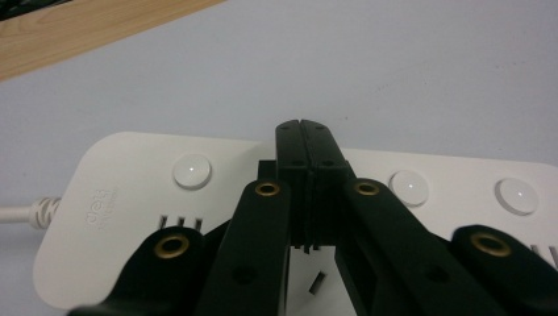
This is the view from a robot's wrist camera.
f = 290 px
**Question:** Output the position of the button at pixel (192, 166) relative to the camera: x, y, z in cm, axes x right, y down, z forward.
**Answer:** -3.4, 0.3, 11.1

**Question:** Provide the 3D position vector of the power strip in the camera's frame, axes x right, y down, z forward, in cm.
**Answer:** -4.8, 0.9, 11.0

